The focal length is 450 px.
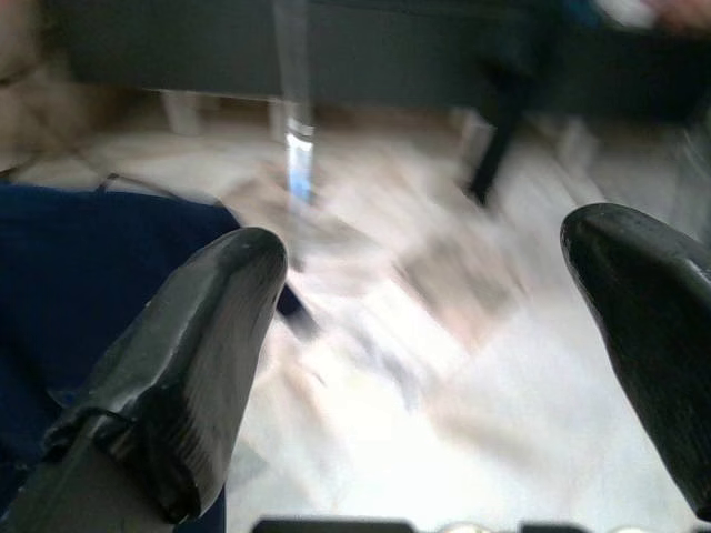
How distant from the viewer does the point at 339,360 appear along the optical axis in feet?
3.206

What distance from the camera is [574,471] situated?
2.731ft

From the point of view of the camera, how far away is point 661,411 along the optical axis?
72mm

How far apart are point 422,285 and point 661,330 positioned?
108.9 centimetres

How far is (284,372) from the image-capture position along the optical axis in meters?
0.951

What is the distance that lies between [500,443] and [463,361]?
0.615 ft

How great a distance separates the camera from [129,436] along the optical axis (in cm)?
7.7

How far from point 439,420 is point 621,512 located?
34.6 centimetres

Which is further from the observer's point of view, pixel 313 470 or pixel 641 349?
pixel 313 470

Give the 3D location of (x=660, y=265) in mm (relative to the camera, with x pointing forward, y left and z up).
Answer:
(72, -49, -1)

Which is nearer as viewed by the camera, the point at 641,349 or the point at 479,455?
the point at 641,349

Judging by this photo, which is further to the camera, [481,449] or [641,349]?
[481,449]

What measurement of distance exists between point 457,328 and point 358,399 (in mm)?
300

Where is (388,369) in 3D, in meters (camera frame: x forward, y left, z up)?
(0.968, -0.067, -0.236)

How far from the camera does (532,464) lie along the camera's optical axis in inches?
33.00

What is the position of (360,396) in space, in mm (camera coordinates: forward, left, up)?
(919, -7, -281)

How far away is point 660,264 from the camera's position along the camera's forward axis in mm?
72

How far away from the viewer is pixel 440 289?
3.766 feet

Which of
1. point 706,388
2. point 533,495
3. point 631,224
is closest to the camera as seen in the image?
point 706,388

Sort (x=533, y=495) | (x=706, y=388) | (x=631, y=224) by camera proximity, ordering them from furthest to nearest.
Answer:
1. (x=533, y=495)
2. (x=631, y=224)
3. (x=706, y=388)

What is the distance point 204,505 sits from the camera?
8.5 cm
